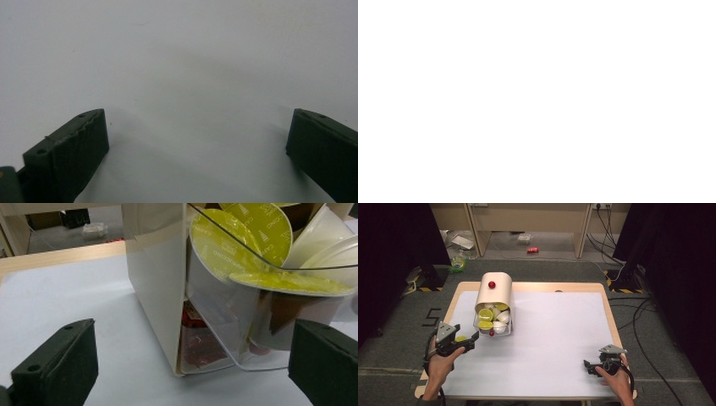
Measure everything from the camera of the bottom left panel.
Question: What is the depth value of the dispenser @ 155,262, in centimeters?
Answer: Around 19.2 cm.

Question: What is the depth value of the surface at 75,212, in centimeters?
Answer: Around 196.2 cm.

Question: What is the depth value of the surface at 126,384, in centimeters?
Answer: Around 22.7 cm.

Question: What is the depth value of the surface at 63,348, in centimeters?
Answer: Around 7.4 cm.

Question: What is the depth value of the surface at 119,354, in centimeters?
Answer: Around 25.4 cm.

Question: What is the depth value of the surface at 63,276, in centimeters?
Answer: Around 35.7 cm.

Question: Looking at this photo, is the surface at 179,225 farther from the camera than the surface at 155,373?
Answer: nope

